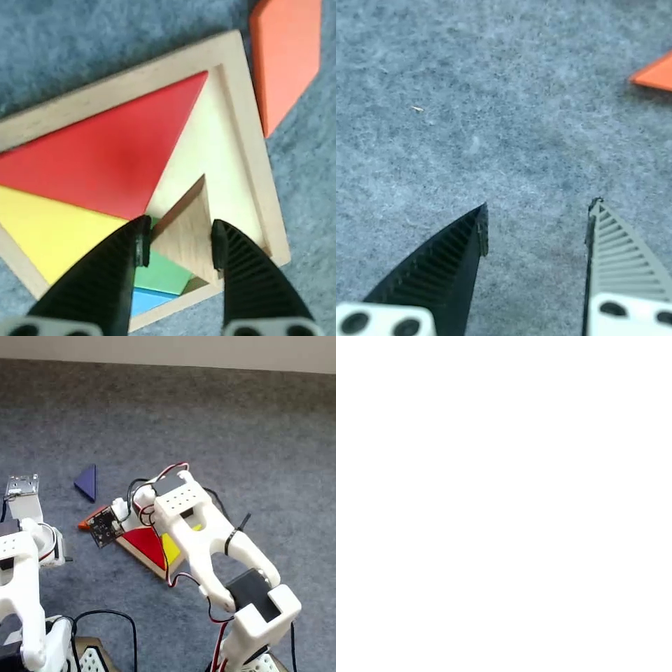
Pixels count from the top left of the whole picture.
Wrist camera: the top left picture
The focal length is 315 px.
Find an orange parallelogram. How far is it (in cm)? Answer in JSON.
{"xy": [286, 59], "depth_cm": 12.0}
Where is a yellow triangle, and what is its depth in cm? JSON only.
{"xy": [48, 223], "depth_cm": 12.6}
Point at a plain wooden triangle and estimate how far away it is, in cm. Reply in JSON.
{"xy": [187, 227], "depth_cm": 11.0}
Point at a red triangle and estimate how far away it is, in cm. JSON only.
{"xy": [105, 155], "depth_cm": 12.0}
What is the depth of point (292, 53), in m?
0.120
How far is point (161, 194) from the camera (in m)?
0.142
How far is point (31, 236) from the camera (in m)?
0.127
